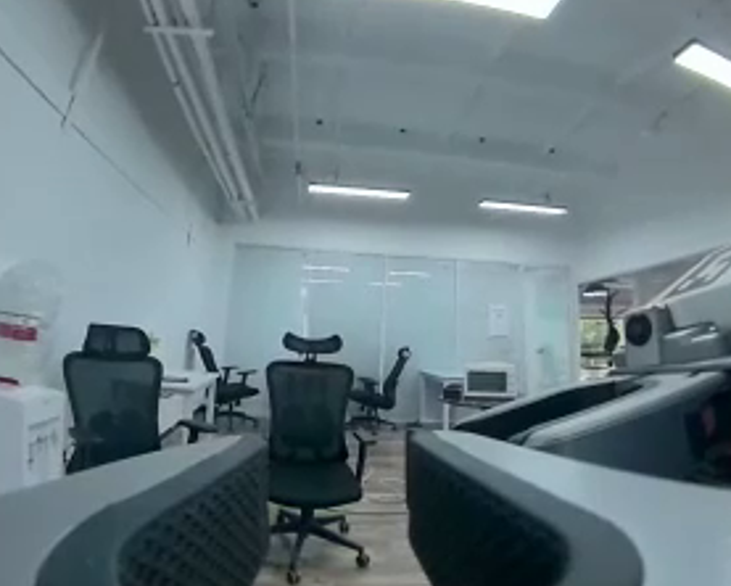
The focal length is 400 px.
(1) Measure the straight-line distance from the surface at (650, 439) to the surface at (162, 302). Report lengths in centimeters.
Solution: 391.3 cm
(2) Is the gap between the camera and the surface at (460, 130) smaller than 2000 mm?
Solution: No
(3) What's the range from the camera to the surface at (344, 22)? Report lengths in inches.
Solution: 117.7 in
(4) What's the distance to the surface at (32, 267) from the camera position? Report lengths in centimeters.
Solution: 132.2 cm
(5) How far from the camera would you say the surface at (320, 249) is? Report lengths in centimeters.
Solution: 556.5 cm
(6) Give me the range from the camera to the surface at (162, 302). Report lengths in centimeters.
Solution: 348.4 cm
